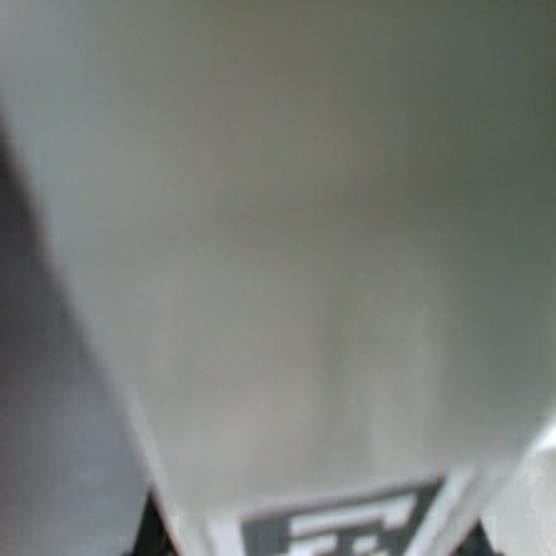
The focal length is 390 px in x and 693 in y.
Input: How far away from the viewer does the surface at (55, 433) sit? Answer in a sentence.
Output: From the viewpoint of this photo, the surface at (55, 433) is 8.4 centimetres away.
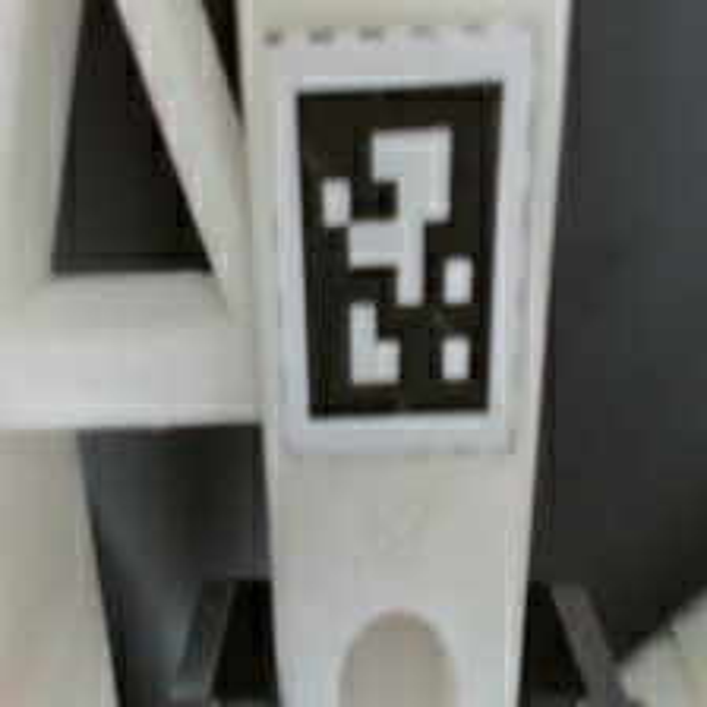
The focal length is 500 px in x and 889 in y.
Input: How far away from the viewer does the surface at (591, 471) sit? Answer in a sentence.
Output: From the viewpoint of this photo, the surface at (591, 471) is 12.7 centimetres away.
